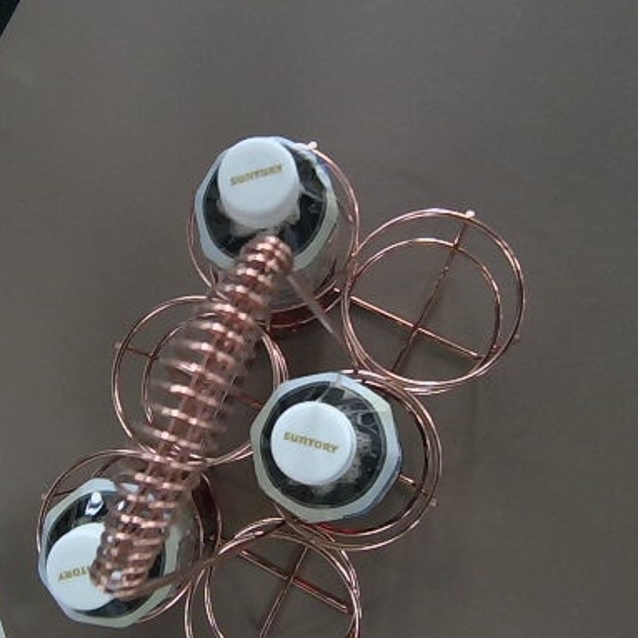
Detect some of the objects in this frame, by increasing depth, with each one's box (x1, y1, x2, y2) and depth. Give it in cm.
bottle with white cap: [252, 373, 401, 523]; 27.7 cm
bottle with white cap: [193, 137, 350, 312]; 28.6 cm
bottle with white cap: [38, 478, 203, 628]; 29.3 cm

